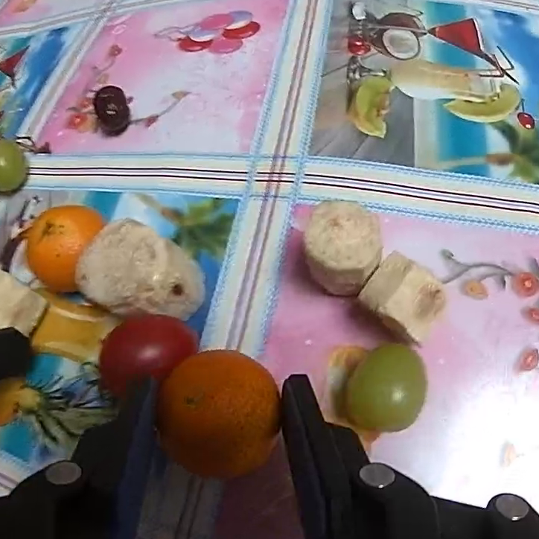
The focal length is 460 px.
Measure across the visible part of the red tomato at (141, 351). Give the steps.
Physical size: about 3.3 cm
Edges: (101, 384), (180, 320)
Apparent size = sqrt((180 - 101)^2 + (384 - 320)^2) = 102 px
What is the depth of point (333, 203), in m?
0.135
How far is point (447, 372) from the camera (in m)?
0.130
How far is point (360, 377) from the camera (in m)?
0.122
